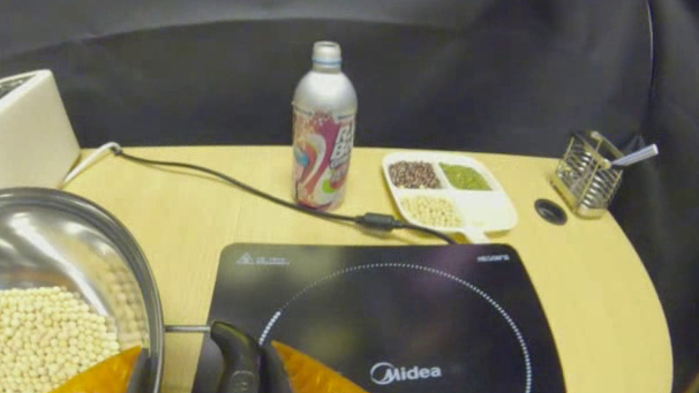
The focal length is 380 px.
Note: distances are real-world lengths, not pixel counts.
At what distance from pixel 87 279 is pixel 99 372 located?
114mm

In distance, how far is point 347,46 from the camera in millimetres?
569

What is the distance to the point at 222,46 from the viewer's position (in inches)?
20.65

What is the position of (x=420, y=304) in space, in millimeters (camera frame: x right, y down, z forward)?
(60, 90, 272)

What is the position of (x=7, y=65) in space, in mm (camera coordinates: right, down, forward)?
(-561, -286, 401)

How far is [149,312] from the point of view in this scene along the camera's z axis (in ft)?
0.425

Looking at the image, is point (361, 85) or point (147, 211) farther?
point (361, 85)

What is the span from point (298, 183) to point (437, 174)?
0.200 metres

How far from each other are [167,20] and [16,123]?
0.314 metres

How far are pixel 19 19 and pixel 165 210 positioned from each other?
47.7 cm

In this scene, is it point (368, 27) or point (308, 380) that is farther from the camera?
point (368, 27)

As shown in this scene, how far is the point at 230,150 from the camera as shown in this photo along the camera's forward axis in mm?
517

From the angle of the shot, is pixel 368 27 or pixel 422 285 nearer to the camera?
pixel 422 285

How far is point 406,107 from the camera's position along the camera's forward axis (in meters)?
0.654

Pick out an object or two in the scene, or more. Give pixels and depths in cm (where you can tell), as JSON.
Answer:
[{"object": "black induction cooktop", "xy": [415, 338], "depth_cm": 24.7}, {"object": "divided dish", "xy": [449, 194], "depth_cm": 46.3}, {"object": "bottle", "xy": [323, 126], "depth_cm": 35.8}, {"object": "black cable", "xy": [222, 180]}, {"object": "wire holder", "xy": [588, 173]}]

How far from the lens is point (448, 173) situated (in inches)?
19.89

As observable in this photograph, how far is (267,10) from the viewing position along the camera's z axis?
508mm

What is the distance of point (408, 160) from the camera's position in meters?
0.522
